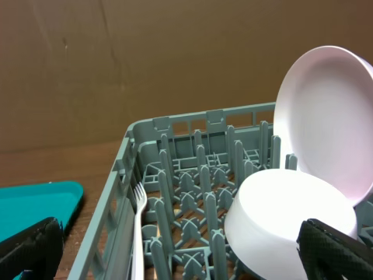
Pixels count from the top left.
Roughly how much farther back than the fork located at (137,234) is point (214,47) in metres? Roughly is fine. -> 0.26 meters.
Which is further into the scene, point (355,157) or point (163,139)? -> Point (163,139).
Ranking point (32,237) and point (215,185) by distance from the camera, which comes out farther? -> Point (215,185).
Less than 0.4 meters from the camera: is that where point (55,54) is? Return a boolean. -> False
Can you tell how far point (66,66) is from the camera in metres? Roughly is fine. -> 0.56 meters.
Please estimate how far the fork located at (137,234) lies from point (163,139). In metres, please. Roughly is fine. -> 0.19 meters.
